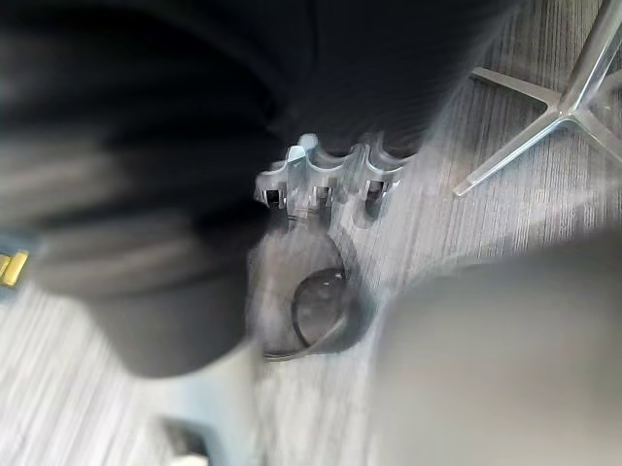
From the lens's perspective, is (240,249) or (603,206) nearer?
(240,249)

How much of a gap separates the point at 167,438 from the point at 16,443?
4.064 feet

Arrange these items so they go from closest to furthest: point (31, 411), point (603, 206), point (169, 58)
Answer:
point (169, 58) < point (603, 206) < point (31, 411)

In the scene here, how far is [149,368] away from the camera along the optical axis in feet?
0.20

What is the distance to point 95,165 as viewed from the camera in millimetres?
44

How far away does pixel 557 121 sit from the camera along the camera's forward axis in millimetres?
504

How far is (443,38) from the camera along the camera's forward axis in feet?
0.17

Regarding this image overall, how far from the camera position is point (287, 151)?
0.07m

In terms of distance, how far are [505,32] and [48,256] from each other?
0.91 meters

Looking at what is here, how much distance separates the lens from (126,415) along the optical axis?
709 millimetres

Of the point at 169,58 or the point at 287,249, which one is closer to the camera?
the point at 169,58

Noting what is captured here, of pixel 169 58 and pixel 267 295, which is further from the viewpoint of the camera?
pixel 267 295

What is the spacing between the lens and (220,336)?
0.07 meters

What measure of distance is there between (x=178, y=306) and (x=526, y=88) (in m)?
0.75

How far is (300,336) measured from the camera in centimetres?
60.8

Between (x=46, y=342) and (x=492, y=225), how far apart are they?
1272 millimetres

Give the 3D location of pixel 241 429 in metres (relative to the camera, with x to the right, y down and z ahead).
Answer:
(-0.017, 0.050, 0.079)

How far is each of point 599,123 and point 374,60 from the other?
0.68 m

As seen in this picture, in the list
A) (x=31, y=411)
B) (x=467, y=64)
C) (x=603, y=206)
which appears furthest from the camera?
(x=31, y=411)

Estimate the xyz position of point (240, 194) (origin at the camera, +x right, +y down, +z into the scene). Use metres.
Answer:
(-0.012, -0.010, 0.057)

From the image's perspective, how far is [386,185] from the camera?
0.451ft

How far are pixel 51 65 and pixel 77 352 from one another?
1.08 meters

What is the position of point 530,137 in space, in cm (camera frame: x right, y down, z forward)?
(40.1, -19.1, 51.2)
